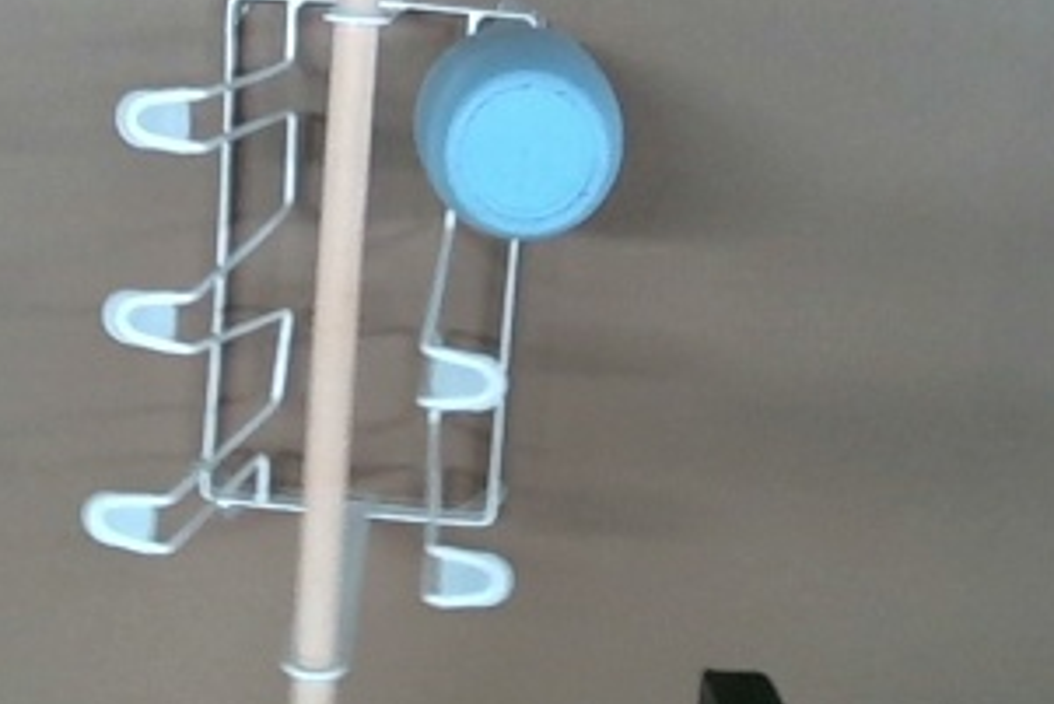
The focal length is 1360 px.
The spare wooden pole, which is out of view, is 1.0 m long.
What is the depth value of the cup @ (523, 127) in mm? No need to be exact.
426 mm

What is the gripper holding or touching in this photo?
Nothing that can be seen.

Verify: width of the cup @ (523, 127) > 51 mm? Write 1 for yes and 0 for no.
1

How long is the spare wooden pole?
1.0 m

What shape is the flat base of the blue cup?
The base of the blue cup is round.

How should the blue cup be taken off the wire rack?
Grip its sides and lift gently.

